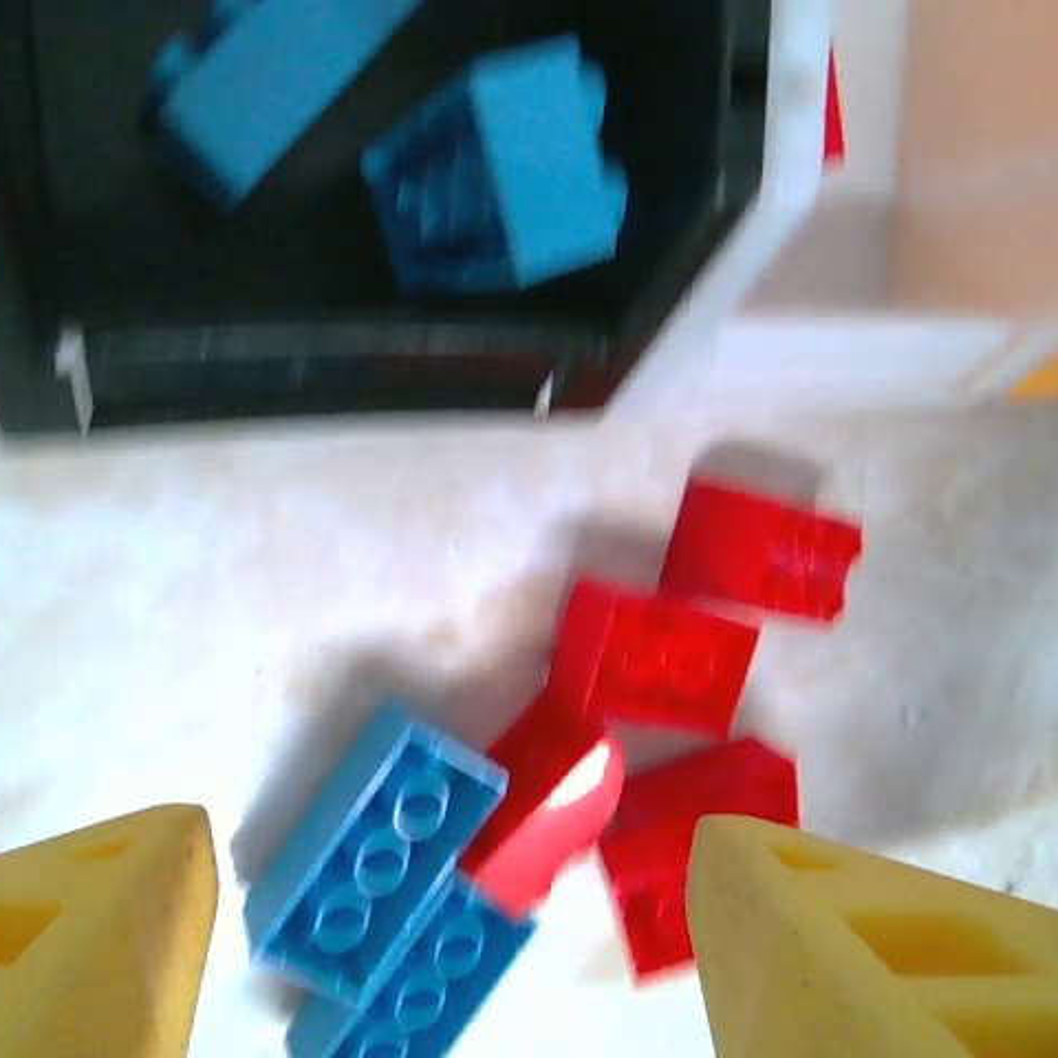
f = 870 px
Sweeping your gaze down the frame from its upper edge, which would you notice first, the blue brick at [342, 898] or the blue lego at [499, 197]? the blue lego
Relative to the blue brick at [342, 898], is the camera's pointing error a leftward one? no
Adding atmospheric haze in post, where far objects fade toward gray, which of the blue lego at [499, 197] or the blue brick at [342, 898] would keep more of its original color? the blue lego
